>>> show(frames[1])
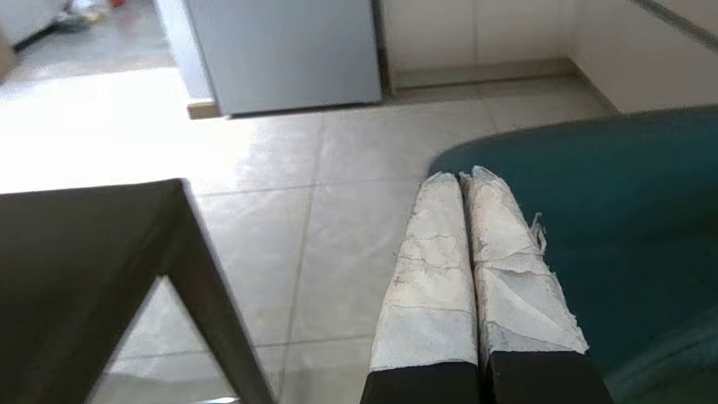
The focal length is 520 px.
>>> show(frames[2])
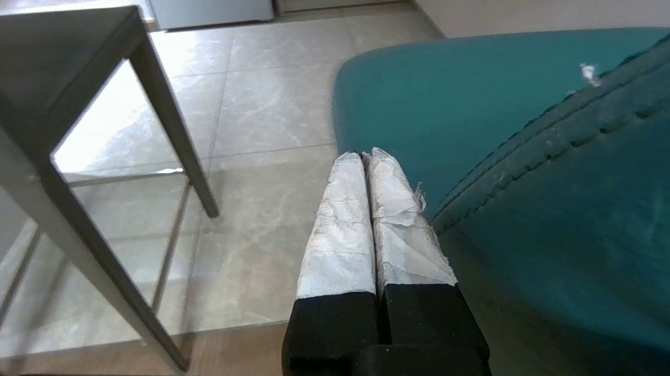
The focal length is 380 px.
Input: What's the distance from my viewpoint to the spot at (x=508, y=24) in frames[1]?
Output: 1.89 meters.
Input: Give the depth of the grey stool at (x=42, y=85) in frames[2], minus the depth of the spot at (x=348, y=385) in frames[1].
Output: -0.53 meters.
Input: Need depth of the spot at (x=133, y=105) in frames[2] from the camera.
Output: 1.55 meters.
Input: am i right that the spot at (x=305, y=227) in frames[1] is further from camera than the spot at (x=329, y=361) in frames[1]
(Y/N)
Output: Y.
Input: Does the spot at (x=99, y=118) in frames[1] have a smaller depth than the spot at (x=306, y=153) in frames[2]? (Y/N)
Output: N.
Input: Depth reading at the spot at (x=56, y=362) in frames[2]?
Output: 0.80 meters.
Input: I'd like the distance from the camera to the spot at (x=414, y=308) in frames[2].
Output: 0.08 meters.
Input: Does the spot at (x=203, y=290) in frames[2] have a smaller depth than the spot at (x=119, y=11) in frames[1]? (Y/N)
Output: Y.
